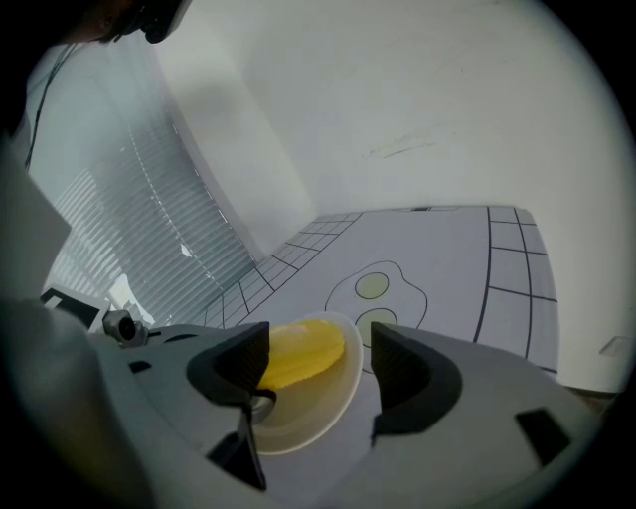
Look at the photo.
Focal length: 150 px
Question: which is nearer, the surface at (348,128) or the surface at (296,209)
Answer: The surface at (348,128).

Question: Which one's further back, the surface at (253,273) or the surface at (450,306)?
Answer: The surface at (253,273).

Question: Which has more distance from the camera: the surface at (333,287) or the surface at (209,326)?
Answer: The surface at (209,326).

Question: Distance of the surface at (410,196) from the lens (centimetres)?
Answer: 29.1 centimetres.

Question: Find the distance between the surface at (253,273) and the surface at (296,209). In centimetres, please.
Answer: 27.9 centimetres.

